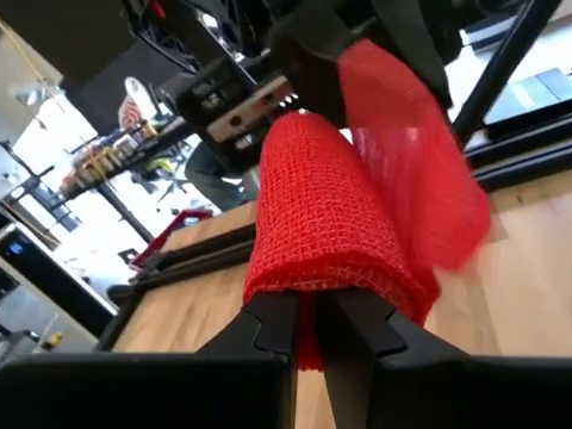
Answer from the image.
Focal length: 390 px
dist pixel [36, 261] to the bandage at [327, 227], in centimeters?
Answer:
approx. 174.7cm
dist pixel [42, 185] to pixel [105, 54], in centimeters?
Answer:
approx. 176.6cm
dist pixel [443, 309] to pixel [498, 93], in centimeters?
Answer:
approx. 21.2cm
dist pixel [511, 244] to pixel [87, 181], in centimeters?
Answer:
approx. 234.4cm
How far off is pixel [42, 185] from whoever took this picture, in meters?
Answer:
approx. 4.078m
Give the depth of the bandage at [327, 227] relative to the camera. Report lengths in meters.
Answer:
approx. 0.097m
